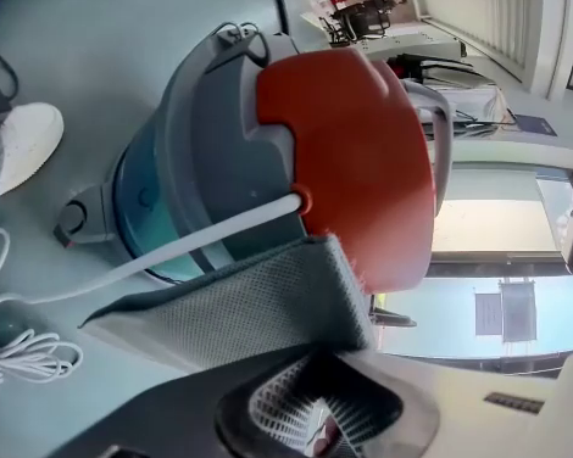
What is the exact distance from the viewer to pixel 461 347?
73.3cm

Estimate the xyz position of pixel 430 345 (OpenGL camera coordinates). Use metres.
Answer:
(0.983, -0.795, -0.865)

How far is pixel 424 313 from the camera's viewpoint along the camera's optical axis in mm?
995

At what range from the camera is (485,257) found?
2.826 feet

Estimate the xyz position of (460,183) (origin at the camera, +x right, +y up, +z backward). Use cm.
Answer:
(165.7, 52.6, -132.4)

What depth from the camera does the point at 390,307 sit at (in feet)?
3.791

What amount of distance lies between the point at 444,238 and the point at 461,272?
0.360 m

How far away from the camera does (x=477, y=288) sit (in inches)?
33.40

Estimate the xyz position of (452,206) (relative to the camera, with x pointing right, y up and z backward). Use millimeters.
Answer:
(1500, 268, -1286)

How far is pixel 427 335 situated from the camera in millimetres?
912

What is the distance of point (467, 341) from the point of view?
2.387ft

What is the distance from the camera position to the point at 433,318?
945mm

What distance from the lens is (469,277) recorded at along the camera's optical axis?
2.983 feet
